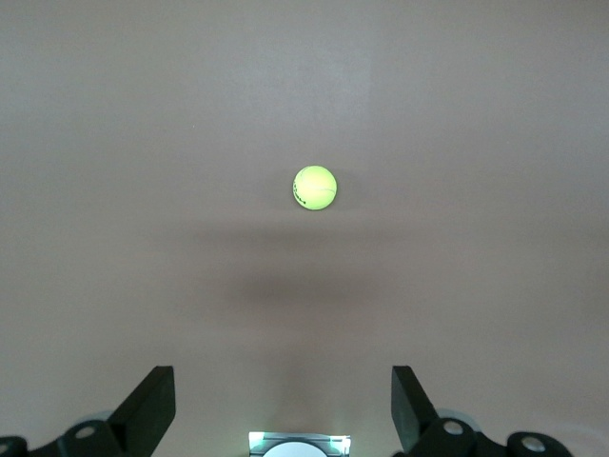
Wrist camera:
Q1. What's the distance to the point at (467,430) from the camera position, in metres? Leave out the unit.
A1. 0.101

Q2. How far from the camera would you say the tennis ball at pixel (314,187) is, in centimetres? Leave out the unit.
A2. 52.9

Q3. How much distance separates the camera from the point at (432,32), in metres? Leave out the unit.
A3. 0.530

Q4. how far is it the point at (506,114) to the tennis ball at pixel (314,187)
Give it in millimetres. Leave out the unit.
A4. 316

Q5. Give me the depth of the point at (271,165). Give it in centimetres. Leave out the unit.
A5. 57.7

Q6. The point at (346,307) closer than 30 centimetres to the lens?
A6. No.

